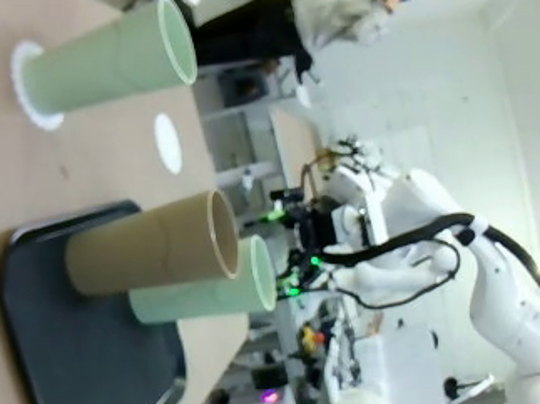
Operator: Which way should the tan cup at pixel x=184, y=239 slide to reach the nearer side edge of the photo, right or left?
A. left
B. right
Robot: A. left
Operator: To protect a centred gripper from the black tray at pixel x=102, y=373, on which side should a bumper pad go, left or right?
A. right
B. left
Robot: B. left
